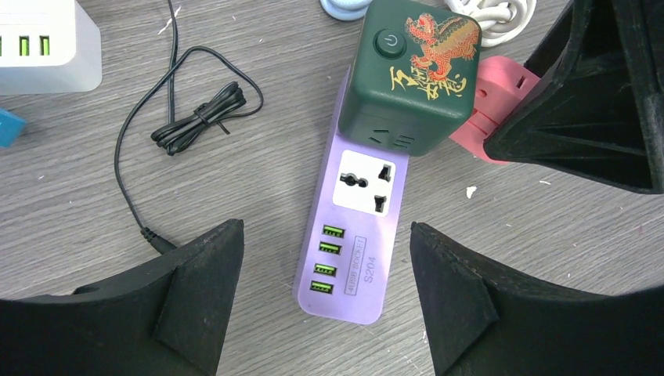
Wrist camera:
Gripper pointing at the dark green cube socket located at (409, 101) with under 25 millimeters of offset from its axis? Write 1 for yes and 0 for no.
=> 0
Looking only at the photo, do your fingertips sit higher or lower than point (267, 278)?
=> higher
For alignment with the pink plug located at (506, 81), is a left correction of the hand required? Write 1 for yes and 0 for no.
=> 0
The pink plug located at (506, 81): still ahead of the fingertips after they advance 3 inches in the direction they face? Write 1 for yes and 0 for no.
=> 0
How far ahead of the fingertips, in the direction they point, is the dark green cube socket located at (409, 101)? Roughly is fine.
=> 4 centimeters
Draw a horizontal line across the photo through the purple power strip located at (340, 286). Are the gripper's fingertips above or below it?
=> above
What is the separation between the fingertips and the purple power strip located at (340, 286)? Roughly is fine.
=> 5 centimeters
